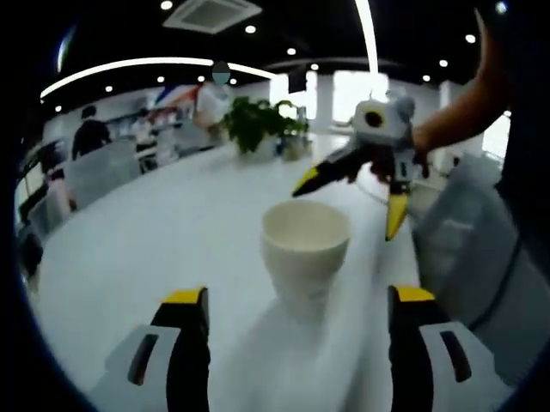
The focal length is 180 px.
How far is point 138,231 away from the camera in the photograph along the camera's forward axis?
310 millimetres

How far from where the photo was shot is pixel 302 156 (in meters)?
0.79

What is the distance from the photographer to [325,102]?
15.893ft

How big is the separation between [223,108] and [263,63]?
4426mm

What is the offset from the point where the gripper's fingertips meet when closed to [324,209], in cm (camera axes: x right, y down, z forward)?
(3.0, -5.2, 3.7)

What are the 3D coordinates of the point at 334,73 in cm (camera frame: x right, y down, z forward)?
(124.2, -414.3, 426.8)

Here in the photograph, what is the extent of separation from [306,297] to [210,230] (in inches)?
9.86

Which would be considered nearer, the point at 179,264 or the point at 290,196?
the point at 179,264

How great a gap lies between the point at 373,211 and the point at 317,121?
18.393 feet

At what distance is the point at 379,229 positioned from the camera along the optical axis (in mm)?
322

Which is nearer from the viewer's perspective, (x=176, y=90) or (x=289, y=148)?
(x=289, y=148)

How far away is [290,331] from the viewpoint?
0.16 m

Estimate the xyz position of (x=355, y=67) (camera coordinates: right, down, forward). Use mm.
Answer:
(1820, -4225, 3924)

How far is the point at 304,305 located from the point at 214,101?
158.0 centimetres

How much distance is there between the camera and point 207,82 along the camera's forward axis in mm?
1170

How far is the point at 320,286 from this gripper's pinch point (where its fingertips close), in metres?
0.03

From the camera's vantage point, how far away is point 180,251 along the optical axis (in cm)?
26.8

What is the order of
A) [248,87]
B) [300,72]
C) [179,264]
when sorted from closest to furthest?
[179,264], [300,72], [248,87]

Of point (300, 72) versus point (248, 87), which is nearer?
point (300, 72)

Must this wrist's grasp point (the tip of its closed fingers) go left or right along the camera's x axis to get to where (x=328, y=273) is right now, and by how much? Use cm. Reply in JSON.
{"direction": "right", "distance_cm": 2.8}

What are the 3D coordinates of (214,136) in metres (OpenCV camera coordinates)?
(-0.643, -0.611, 1.306)

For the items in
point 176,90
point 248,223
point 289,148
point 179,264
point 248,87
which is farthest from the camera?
point 248,87

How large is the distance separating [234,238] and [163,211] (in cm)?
25.5

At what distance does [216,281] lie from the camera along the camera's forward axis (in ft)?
0.72

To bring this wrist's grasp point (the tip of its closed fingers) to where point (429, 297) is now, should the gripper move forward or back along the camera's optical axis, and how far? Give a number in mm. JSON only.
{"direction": "back", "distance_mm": 46}

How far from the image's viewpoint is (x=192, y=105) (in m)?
4.35

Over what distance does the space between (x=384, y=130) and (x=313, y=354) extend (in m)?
0.27
